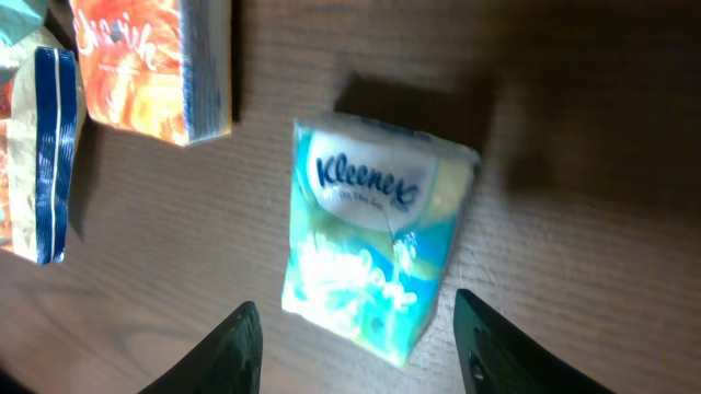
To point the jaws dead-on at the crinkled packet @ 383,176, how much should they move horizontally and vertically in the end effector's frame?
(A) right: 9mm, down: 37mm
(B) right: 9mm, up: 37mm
(B)
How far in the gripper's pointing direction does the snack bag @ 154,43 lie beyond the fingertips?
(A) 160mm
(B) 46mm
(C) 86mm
(B)
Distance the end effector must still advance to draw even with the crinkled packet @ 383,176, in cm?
1.4cm.
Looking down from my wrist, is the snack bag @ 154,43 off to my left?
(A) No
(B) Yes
(B)
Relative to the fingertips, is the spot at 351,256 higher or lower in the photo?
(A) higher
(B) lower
(A)
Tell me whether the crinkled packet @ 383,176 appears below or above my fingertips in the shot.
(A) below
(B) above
(B)
